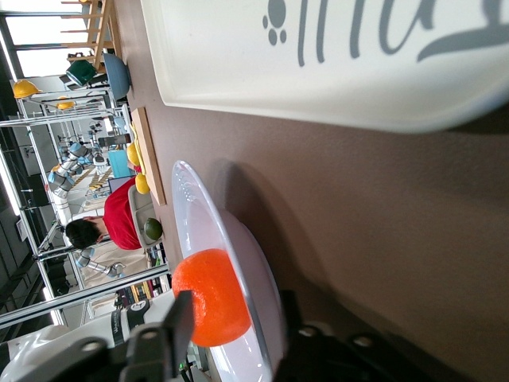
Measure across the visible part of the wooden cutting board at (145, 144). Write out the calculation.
Real size ≈ 23.2 cm
Endpoints: (137, 108), (160, 205)
Size in the image = √((160 − 137)² + (205 − 108)²) = 100 px
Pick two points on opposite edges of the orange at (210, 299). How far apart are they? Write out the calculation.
Real size ≈ 6.4 cm
Endpoints: (194, 254), (226, 342)
Size in the image = √((226 − 194)² + (342 − 254)²) = 94 px
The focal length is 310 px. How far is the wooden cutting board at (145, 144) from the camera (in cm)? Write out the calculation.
Depth = focal length × real size / size in the image = 310 × 23.2 / 100 = 71.9 cm
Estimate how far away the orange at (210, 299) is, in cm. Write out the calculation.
Depth = focal length × real size / size in the image = 310 × 6.4 / 94 = 21.1 cm
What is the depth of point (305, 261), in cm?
15.6
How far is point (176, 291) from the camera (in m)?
0.218
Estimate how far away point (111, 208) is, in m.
1.847
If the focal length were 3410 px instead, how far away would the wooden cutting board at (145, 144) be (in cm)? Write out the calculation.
Depth = focal length × real size / size in the image = 3410 × 23.2 / 100 = 791.1 cm
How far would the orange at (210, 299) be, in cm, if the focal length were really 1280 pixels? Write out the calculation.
Depth = focal length × real size / size in the image = 1280 × 6.4 / 94 = 87.1 cm
